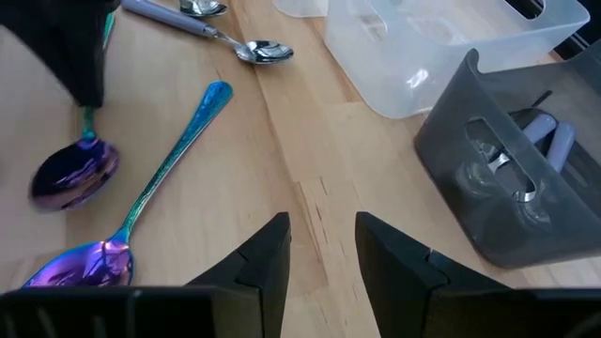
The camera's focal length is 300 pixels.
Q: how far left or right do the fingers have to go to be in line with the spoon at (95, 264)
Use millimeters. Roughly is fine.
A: Left by 113 mm.
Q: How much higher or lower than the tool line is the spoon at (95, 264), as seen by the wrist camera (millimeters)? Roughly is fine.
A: Down by 42 mm.
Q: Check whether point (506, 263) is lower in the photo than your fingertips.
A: Yes.
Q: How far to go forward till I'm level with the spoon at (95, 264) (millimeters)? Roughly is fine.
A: About 29 mm.
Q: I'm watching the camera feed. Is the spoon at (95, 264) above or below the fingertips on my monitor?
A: Below.
